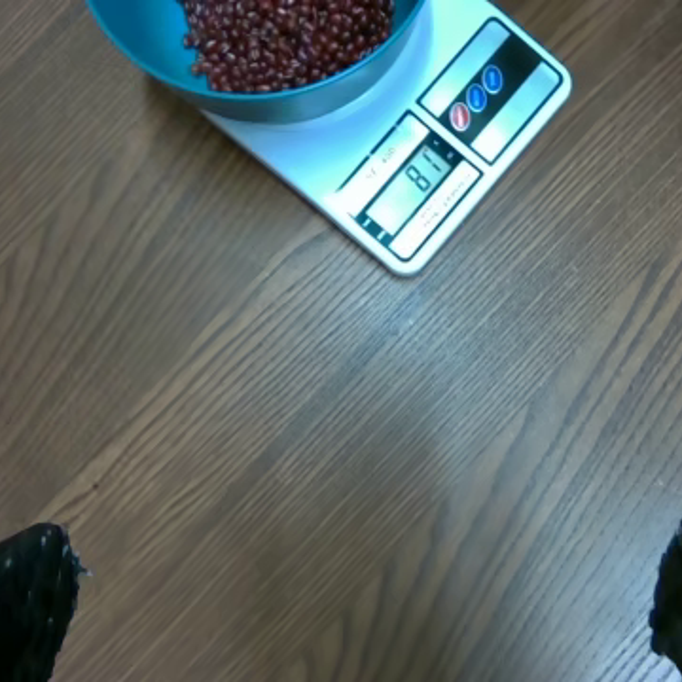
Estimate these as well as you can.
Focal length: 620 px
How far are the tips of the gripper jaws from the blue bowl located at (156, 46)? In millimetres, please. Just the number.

302

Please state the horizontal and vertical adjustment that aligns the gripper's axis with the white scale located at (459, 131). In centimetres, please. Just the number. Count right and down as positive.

5, -3

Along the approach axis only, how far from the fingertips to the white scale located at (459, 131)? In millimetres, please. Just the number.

289

